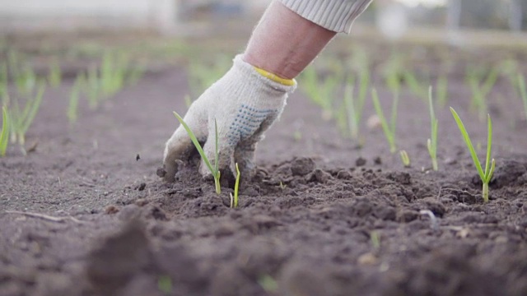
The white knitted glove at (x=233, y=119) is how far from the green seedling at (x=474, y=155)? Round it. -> Somewhere around 0.29 meters.
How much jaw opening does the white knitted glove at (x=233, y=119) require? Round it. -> 0.09 meters wide.
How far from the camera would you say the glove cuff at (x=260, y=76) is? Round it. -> Roughly 1.06 meters.
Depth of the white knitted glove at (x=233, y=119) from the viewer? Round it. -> Around 1.08 meters.
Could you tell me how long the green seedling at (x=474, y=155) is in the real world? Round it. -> Best guess, 0.12 meters.
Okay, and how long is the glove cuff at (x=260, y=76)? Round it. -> Roughly 0.08 meters at its longest.
